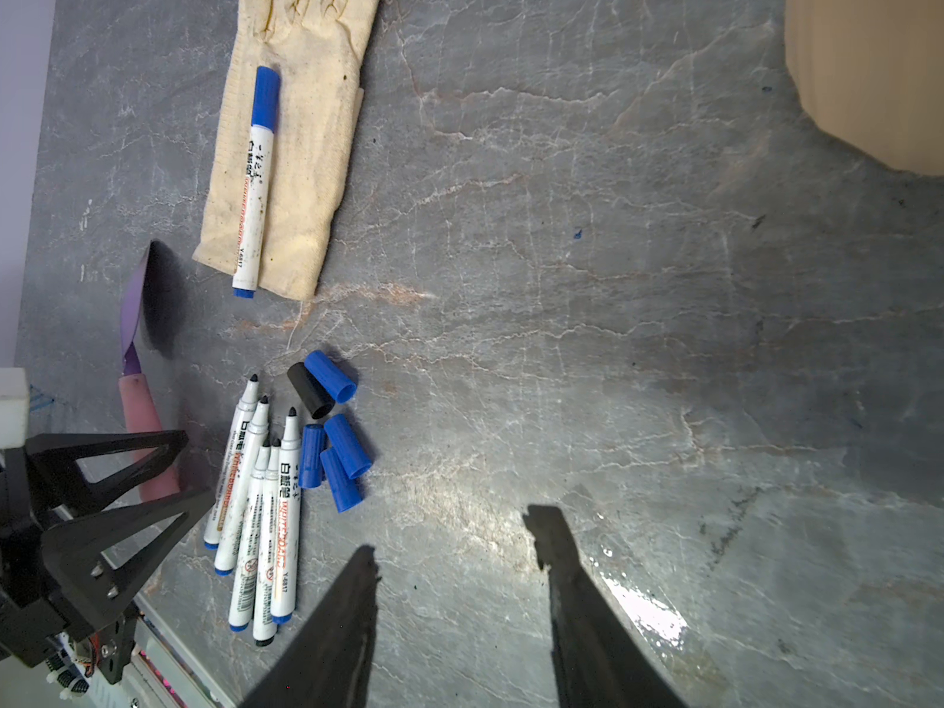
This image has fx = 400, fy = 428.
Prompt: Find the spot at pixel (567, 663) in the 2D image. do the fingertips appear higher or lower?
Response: Higher

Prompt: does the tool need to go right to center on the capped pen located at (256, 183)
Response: Nope

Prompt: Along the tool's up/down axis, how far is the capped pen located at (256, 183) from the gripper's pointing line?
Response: 5.7 cm up

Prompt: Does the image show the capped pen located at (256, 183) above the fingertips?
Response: Yep

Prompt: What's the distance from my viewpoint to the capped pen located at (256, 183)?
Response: 25.5 cm

